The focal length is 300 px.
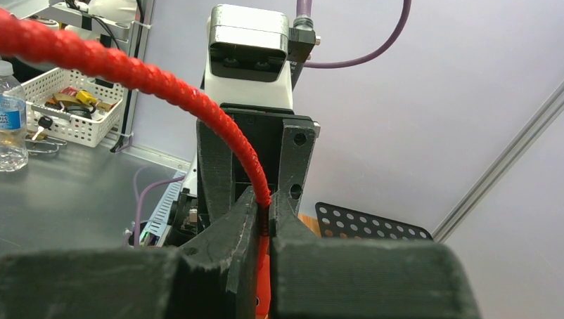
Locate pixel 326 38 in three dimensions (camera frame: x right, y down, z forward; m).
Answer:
(0.106, -0.288, 0.720)

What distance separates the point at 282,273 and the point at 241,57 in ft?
0.500

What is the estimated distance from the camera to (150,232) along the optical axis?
0.620 m

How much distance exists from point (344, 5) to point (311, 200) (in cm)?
54.7

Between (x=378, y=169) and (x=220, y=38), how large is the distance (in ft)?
2.649

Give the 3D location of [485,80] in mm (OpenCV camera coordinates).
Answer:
(515, -200, 763)

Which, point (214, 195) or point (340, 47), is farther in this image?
point (340, 47)

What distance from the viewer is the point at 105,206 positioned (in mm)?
638

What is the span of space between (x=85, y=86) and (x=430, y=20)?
1.022 metres

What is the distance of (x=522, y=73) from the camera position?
753 mm

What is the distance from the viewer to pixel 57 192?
61.8 centimetres

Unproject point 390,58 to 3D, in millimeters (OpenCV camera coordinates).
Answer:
(266, -248, 741)

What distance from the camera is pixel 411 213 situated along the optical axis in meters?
0.966

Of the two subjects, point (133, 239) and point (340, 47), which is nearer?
point (133, 239)

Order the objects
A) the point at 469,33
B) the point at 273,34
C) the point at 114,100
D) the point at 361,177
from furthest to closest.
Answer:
the point at 114,100
the point at 361,177
the point at 469,33
the point at 273,34

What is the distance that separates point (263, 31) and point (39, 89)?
3.047 ft

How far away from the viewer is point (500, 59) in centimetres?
73.8

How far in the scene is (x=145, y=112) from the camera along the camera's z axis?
2.660 feet

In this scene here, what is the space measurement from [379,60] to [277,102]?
0.633m

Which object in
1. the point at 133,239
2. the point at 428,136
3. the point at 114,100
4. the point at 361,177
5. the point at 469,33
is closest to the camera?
the point at 133,239

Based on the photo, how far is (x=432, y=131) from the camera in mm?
832

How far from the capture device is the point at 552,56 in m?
0.734
